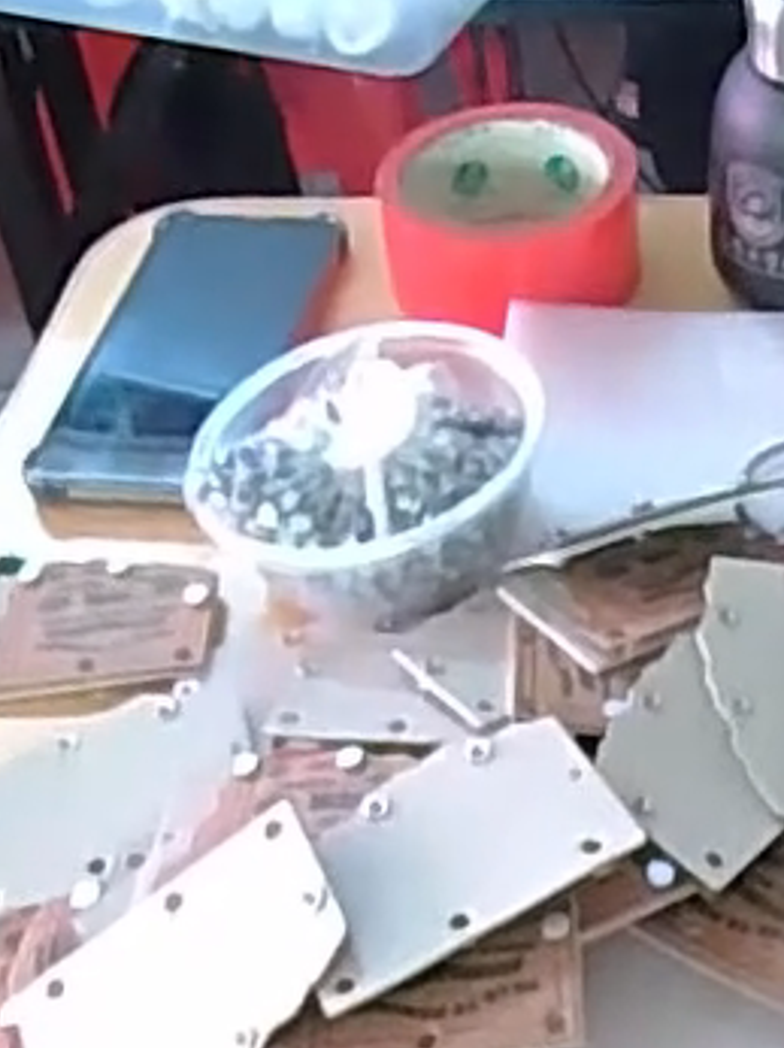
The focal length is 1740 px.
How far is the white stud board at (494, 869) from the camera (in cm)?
43.0
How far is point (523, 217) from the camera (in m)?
0.654
